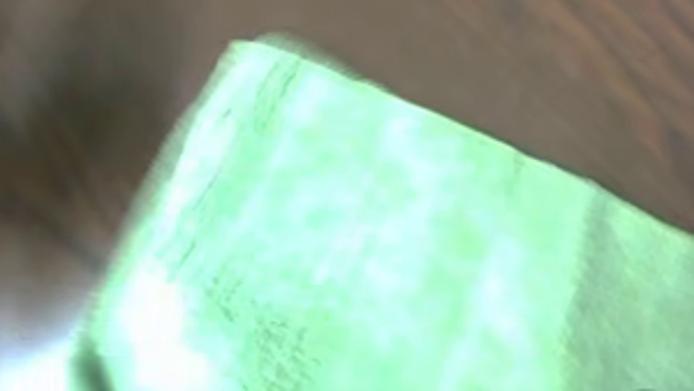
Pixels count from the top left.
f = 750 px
Estimate the real-world distance between point (468, 146) and point (1, 237). (Unit: millimeters)

About 193 mm.

Estimate the real-world distance between point (137, 35) and point (262, 17). (Unit: millimeters)

About 55 mm.

Estimate the real-world distance between point (378, 232) and point (204, 114). (Unit: millimeters)

About 85 mm.

What is the distance between the camera and point (378, 232) in millimeters?

About 284 mm.

